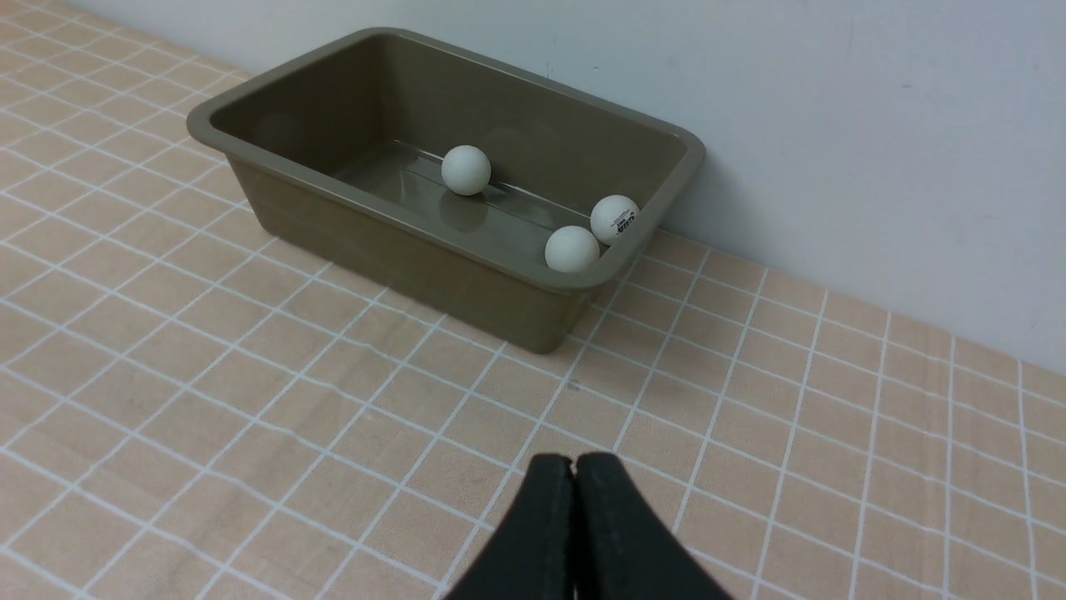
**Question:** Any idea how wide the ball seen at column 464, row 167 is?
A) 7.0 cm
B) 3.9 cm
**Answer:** B) 3.9 cm

